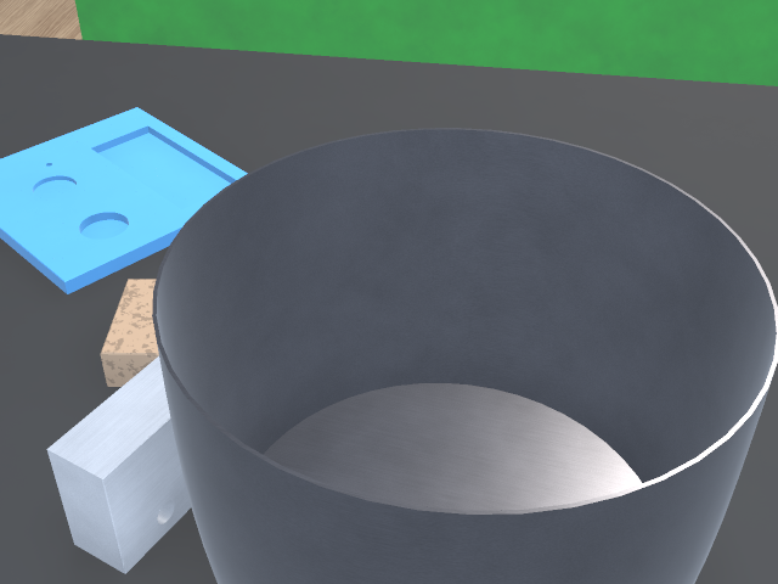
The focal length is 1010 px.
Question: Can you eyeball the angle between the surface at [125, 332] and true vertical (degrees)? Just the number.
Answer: 90

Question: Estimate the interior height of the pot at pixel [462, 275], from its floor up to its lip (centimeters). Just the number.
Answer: 16.1

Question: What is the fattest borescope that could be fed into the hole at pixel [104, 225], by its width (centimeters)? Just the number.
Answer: 3.4

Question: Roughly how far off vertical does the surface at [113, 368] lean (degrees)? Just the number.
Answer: 0

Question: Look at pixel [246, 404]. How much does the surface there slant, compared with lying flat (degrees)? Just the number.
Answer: 83

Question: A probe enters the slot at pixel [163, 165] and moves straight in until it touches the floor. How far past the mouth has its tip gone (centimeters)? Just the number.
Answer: 0.6

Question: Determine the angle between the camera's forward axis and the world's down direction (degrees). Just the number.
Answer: 52

